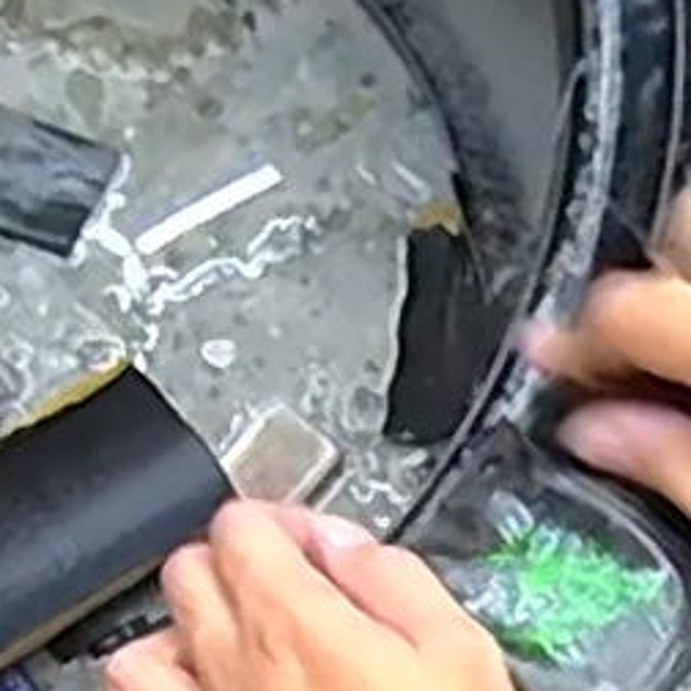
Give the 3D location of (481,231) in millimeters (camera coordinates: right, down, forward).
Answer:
(58, -48, 705)

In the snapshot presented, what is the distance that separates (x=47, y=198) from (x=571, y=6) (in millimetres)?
301

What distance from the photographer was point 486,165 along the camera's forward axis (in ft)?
2.354

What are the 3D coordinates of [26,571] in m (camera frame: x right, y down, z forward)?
(-0.132, 0.093, 0.657)

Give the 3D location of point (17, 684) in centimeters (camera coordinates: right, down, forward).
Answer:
(-13.3, 13.7, 64.0)

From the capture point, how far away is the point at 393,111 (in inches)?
30.20

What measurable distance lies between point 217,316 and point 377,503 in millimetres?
112

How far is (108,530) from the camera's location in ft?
2.174

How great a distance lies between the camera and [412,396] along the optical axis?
70.0cm

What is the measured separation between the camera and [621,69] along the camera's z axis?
504mm

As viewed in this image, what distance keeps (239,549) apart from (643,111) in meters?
0.194

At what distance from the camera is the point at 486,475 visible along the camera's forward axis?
41.9cm

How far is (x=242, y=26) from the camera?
78.1 cm

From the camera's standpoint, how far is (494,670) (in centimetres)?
36.7

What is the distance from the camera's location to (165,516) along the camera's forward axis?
0.666 metres
